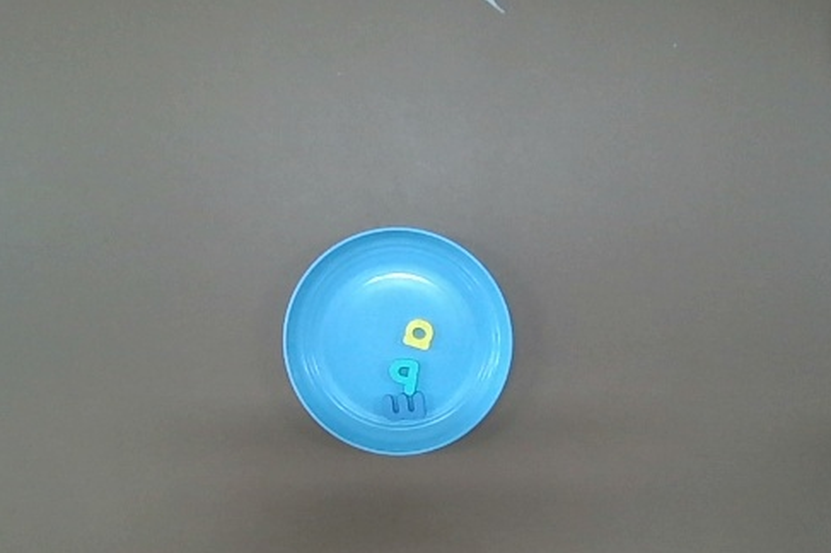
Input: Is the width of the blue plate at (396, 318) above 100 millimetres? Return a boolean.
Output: true
